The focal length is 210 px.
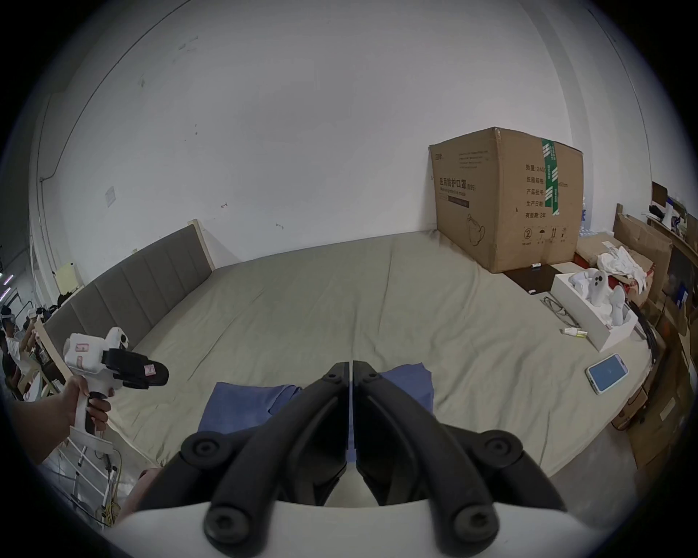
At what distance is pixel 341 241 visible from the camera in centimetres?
119.7

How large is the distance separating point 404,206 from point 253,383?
42.99 inches

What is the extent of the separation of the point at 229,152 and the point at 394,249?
1096 mm

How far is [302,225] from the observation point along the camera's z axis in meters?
1.156

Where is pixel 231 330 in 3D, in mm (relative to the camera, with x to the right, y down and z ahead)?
(-375, 162, 582)

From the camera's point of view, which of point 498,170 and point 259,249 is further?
point 259,249

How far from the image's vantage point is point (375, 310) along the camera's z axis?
56.1 centimetres

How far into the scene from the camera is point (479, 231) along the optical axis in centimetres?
67.2

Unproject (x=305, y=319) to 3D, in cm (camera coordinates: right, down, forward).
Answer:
(-12.3, 11.6, 57.4)

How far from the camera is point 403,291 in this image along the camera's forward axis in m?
0.616

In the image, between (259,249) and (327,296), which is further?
(259,249)

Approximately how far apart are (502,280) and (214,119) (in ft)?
5.471

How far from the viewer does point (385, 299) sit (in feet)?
1.957

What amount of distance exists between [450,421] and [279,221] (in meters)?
1.203

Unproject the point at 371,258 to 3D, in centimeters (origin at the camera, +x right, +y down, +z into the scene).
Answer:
(10.0, -9.1, 89.1)

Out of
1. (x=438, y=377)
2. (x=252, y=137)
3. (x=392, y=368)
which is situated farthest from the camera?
(x=252, y=137)

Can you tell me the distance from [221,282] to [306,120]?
992 mm

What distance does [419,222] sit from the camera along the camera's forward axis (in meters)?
1.136

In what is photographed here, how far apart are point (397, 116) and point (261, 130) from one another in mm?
744

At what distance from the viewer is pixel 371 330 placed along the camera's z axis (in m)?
0.493

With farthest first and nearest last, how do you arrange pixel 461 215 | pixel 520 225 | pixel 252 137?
pixel 252 137, pixel 461 215, pixel 520 225

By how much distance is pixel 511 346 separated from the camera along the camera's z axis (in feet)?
1.143
